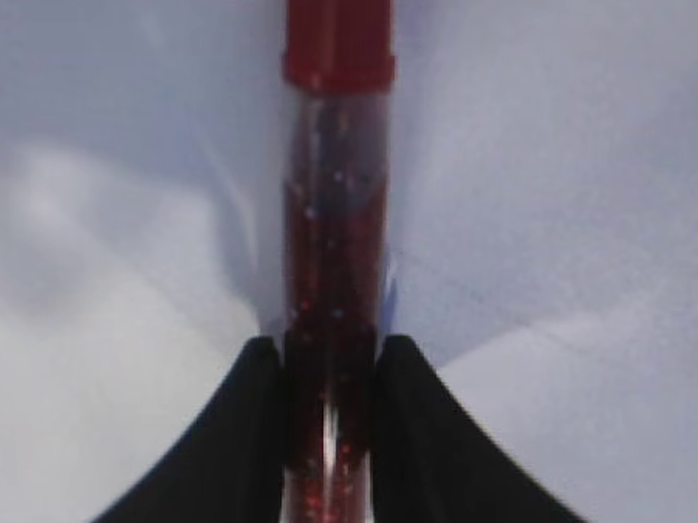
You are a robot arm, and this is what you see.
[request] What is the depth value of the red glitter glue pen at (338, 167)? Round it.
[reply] 10 centimetres
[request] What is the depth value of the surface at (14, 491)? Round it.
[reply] 15 centimetres
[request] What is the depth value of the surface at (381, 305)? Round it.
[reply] 12 centimetres
